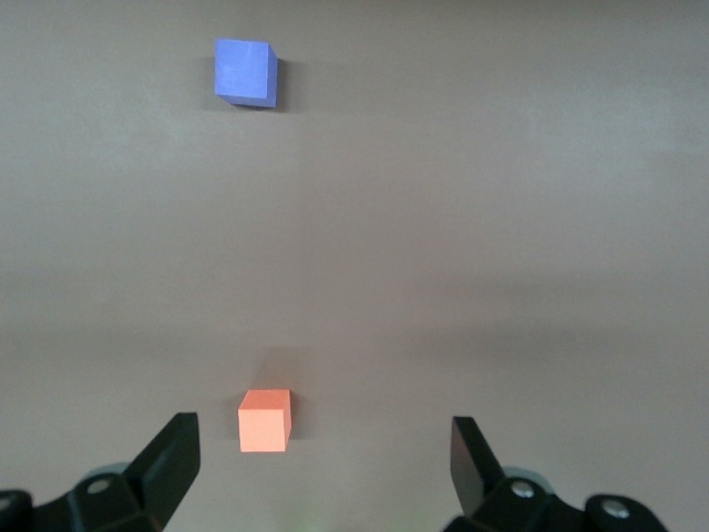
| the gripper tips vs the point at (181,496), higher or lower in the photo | higher |
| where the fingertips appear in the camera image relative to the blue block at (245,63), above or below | below |
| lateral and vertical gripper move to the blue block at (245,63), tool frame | 11.2 cm left; 25.1 cm up |
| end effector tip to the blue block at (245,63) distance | 44.4 cm |
